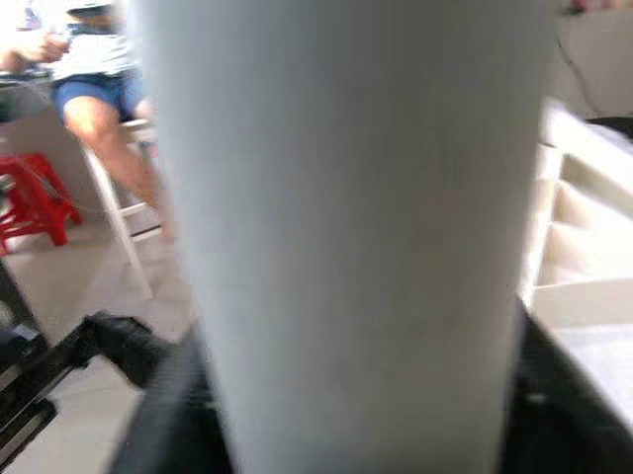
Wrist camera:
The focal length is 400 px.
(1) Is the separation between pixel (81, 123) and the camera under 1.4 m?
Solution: yep
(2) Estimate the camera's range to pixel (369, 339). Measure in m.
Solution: about 0.05 m
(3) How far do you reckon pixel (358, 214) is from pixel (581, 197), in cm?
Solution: about 34 cm
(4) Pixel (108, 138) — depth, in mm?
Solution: about 1113 mm
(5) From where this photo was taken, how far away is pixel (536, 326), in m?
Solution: about 0.07 m
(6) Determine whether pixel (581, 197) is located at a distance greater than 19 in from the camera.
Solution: nope
